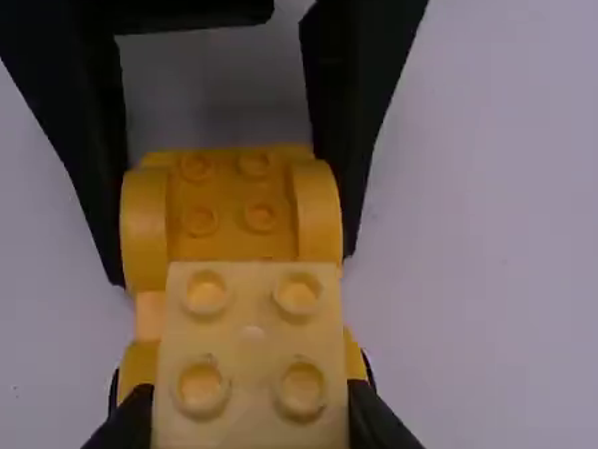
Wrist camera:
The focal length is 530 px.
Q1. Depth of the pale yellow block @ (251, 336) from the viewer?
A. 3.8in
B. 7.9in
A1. A. 3.8in

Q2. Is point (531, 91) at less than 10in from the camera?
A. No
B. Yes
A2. B. Yes

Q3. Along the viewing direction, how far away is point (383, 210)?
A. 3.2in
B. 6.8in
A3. B. 6.8in

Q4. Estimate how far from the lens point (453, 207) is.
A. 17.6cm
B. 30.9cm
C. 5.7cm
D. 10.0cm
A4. A. 17.6cm

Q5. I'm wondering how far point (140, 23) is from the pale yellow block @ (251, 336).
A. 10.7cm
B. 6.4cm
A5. A. 10.7cm

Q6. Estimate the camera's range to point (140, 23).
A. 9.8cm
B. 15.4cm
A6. B. 15.4cm

